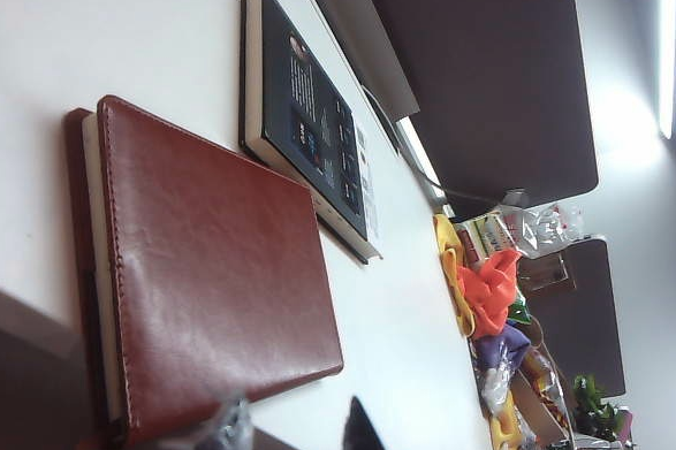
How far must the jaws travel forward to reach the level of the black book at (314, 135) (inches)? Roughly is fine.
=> 15 in
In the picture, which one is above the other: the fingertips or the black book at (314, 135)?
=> the black book at (314, 135)
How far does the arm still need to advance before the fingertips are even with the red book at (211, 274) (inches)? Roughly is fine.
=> 6 in
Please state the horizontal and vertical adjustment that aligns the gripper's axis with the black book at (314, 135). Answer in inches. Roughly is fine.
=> 1 in to the left / 4 in down
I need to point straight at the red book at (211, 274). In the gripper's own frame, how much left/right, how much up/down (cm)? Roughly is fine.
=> 6 cm to the left / 8 cm down
